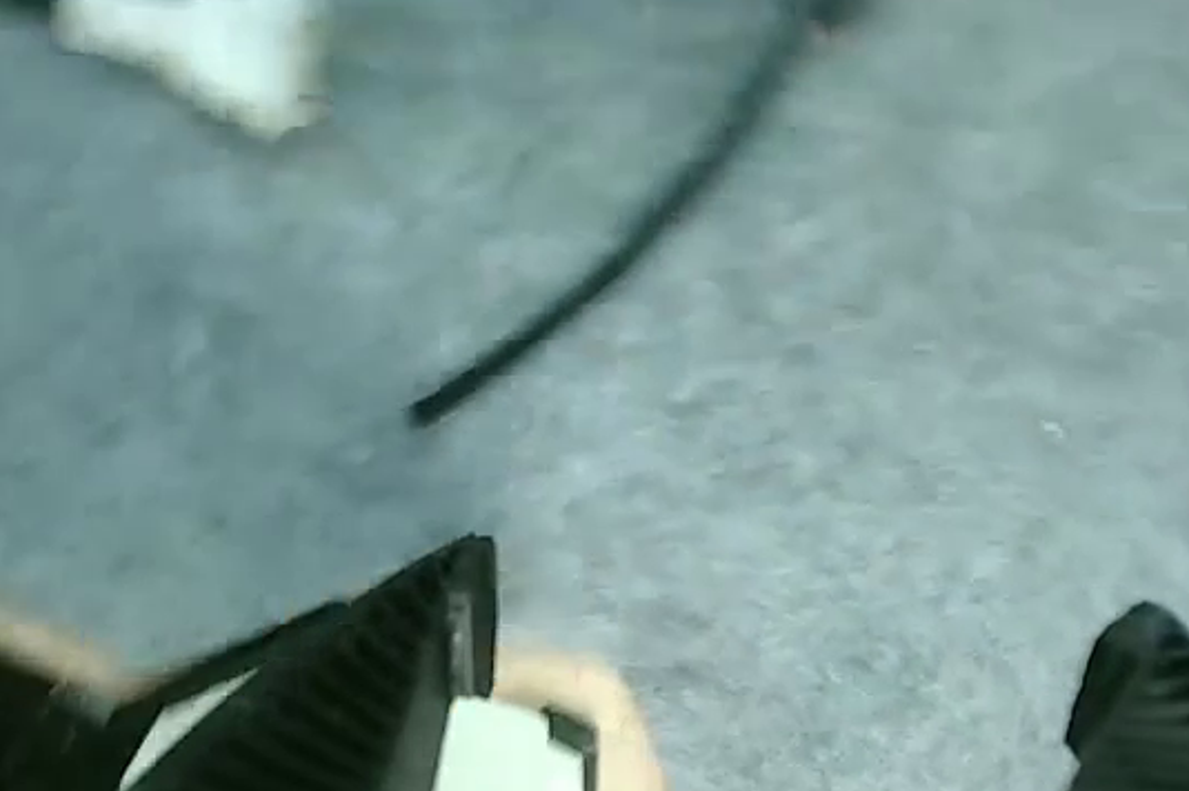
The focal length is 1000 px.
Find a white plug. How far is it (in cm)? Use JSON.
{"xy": [238, 47], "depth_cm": 17.4}
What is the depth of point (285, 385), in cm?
19.6
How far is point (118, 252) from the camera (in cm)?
18.6
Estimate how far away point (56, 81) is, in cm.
17.5
